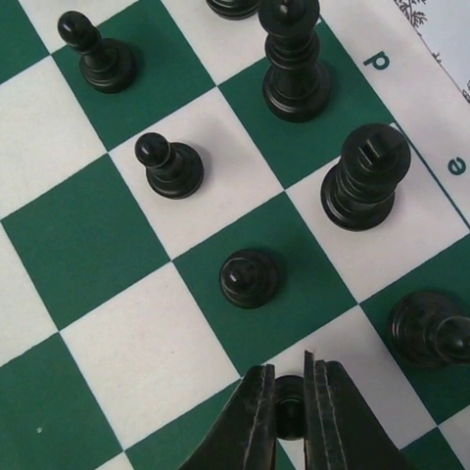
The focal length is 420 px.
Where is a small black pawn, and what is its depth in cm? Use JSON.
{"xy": [106, 63], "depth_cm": 11.5}
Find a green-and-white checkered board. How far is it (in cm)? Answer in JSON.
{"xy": [66, 348], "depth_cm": 11.5}
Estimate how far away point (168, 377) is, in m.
0.113
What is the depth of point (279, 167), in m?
0.118
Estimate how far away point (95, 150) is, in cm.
12.2
